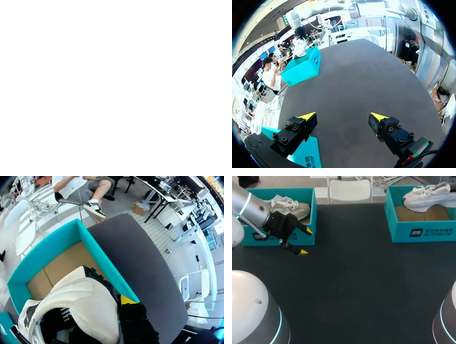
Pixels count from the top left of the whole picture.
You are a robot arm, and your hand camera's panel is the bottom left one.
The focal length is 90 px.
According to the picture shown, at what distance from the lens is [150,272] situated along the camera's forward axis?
1.242ft

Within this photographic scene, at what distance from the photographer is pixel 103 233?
15.15 inches

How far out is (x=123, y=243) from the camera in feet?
1.283

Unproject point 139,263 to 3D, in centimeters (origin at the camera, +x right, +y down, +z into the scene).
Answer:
(12.5, 1.7, 37.9)

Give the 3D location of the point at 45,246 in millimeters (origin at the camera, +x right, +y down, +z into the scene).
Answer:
(-208, -45, 204)

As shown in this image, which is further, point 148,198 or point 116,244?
point 148,198

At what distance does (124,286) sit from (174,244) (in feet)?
4.963

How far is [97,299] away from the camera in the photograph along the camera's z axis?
0.077 metres

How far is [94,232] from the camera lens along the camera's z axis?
37.8 cm

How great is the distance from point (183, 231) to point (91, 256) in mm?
3036

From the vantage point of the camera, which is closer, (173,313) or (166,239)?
(173,313)

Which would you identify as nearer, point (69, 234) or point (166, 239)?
point (69, 234)

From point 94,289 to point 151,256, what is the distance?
1.280 ft

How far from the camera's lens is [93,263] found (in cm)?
32.9

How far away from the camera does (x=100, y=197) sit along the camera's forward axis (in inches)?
30.32

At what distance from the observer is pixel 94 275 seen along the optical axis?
0.121m

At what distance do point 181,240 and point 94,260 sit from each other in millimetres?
1434
